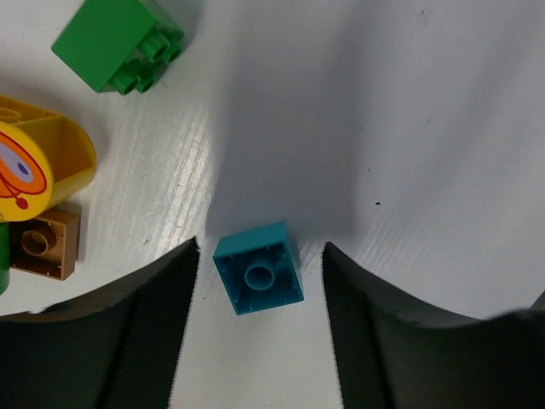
**So is the spot at column 43, row 273 further from the camera than 300 mm, would you say?**
no

**Distance from camera to the spot at column 220, row 82: does it exceed 200 mm?**
no

**Quick one: the spot at column 512, row 296 nearer the lens than the spot at column 444, row 110?**
no

**I'd like the distance from the camera to the spot at column 218, row 65. Roughly is fine.**
132 mm

**please estimate depth for the spot at column 312, row 66
Roughly is fine.**
131 mm

